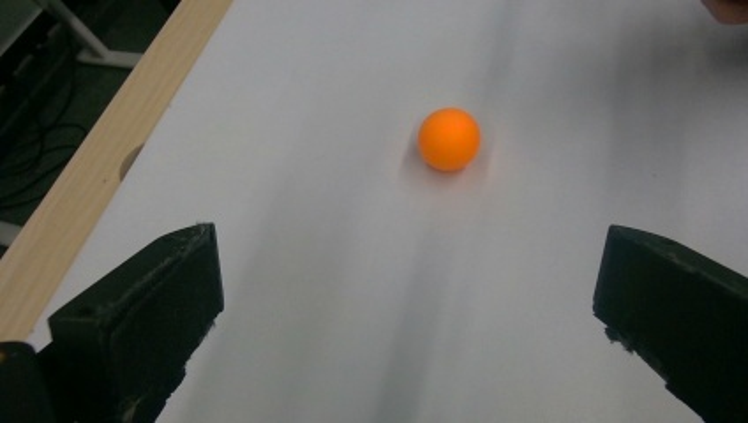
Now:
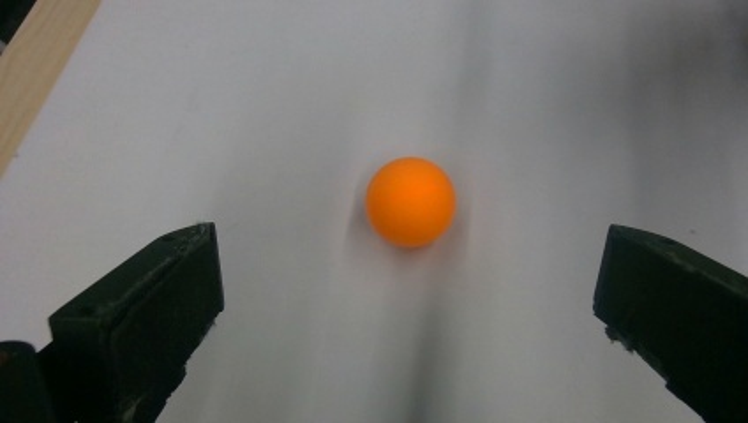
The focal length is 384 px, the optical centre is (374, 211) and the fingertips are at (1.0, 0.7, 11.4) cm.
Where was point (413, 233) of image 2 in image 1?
[450, 158]
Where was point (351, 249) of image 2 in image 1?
[403, 176]
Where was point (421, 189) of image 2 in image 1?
[455, 129]
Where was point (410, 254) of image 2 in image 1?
[445, 178]
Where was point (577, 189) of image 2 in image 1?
[575, 147]
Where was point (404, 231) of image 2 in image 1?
[443, 157]
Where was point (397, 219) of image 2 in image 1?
[438, 148]
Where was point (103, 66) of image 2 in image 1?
[230, 48]
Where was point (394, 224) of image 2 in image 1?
[436, 152]
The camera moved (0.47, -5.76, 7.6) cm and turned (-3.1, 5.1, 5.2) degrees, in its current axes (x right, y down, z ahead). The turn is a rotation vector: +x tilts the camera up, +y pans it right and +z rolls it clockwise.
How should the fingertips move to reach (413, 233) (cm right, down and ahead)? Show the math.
In image 1: (450, 158)
Lens distortion: small
With the camera's turn undone = (450, 158) rotated by (3.1, -5.1, -5.2) degrees = (410, 132)
Disparity in y = 132 - 233 = -101 px
Pixels from centre = 132 - 211 = -79 px
Depth = (focal length * move down - pixels from centre * move ahead) / disparity = (384 * (-5.76) - (-79) * 7.6) / (-101) = (-2211.84 - (-600.4)) / (-101) = -1611.44 / (-101) = 16.0 cm
Right of the camera = (x - centre x) * depth / focal length = (413 - 374) * 16.0 / 384 = 1.6 cm
Down from the camera = (y - centre y) * depth / focal length = (233 - 211) * 16.0 / 384 = 0.9 cm
Offset = (right, down, depth) - fingertips = (1.6, 0.9, 16.0) - (1.0, 0.7, 11.4) = (0.6, 0.2, 4.6) cm
Between the fingers? no
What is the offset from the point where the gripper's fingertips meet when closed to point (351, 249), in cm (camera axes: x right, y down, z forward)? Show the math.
In image 1: (403, 176)
Lens distortion: small
With the camera's turn undone = (403, 176) rotated by (3.1, -5.1, -5.2) degrees = (365, 154)
Disparity in y = 154 - 249 = -95 px
Pixels from centre = 154 - 211 = -57 px
Depth = (focal length * move down - pixels from centre * move ahead) / disparity = (384 * (-5.76) - (-57) * 7.6) / (-95) = (-2211.84 - (-433.2)) / (-95) = -1778.64 / (-95) = 18.7 cm
Right of the camera = (x - centre x) * depth / focal length = (351 - 374) * 18.7 / 384 = -1.1 cm
Down from the camera = (y - centre y) * depth / focal length = (249 - 211) * 18.7 / 384 = 1.9 cm
Offset = (right, down, depth) - fingertips = (-1.1, 1.9, 18.7) - (1.0, 0.7, 11.4) = (-2.1, 1.2, 7.3) cm
Between the fingers? no
